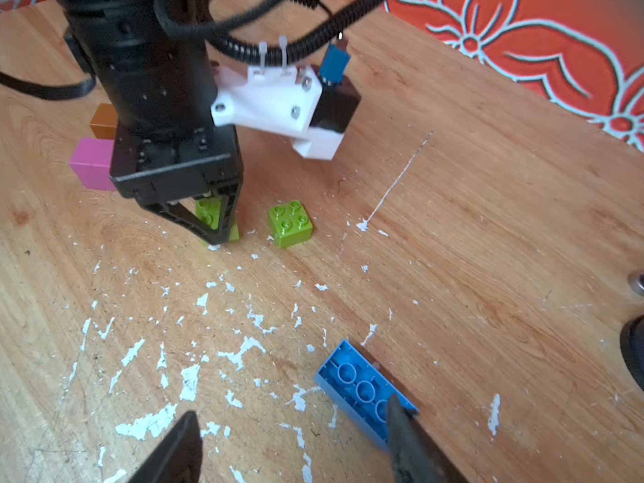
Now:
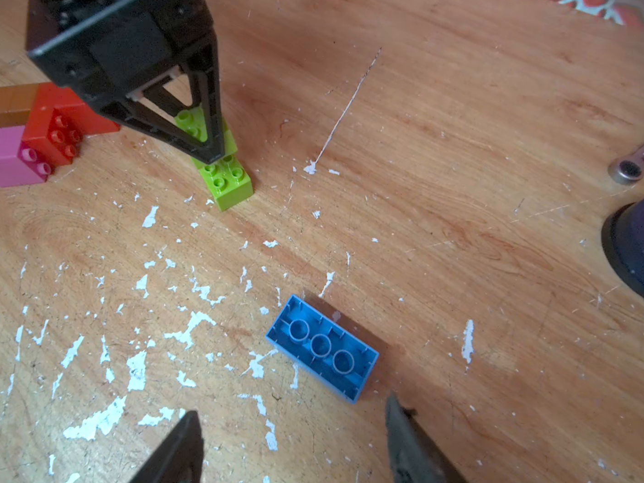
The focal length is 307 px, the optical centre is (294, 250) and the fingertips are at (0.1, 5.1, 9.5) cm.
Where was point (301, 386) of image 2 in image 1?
[338, 426]
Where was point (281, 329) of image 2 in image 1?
[329, 369]
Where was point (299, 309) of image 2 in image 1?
[345, 353]
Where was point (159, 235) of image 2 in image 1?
[222, 260]
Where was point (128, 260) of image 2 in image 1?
[192, 277]
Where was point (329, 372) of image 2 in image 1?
[370, 419]
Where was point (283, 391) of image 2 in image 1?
[321, 428]
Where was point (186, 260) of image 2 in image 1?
[244, 287]
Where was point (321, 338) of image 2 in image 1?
[365, 384]
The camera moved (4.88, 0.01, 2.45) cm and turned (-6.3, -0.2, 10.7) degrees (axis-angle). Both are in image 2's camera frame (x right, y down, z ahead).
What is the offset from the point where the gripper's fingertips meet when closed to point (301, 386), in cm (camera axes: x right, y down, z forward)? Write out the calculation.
Same point in image 1: (338, 426)
Lens distortion: small
With the camera's turn undone = (338, 426) rotated by (6.3, 0.2, -10.7) degrees = (364, 373)
Parallax in x = 364 - 301 = 63 px
Pixels from centre = 364 - 294 = 70 px
Depth = (focal length * move right - pixels from centre * move ahead) / parallax = (307 * 4.88 - 70 * 2.45) / 63 = (1498.16 - 171.5) / 63 = 1326.66 / 63 = 21.1 cm
Right of the camera ~ 0.4 cm
Down from the camera ~ 8.7 cm
Offset = (right, down, depth) - fingertips = (0.4, 8.7, 21.1) - (0.1, 5.1, 9.5) = (0.3, 3.6, 11.6) cm
Would closing now pinch that exact spot? no
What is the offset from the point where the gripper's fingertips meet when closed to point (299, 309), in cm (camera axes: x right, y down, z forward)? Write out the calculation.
Same point in image 1: (345, 353)
Lens distortion: small
With the camera's turn undone = (345, 353) rotated by (6.3, 0.2, -10.7) degrees = (359, 306)
Parallax in x = 359 - 299 = 60 px
Pixels from centre = 359 - 294 = 65 px
Depth = (focal length * move right - pixels from centre * move ahead) / parallax = (307 * 4.88 - 65 * 2.45) / 60 = (1498.16 - 159.25) / 60 = 1338.91 / 60 = 22.3 cm
Right of the camera ~ 0.3 cm
Down from the camera ~ 4.0 cm
Offset = (right, down, depth) - fingertips = (0.3, 4.0, 22.3) - (0.1, 5.1, 9.5) = (0.2, -1.1, 12.8) cm
Would closing now pinch that exact spot? no
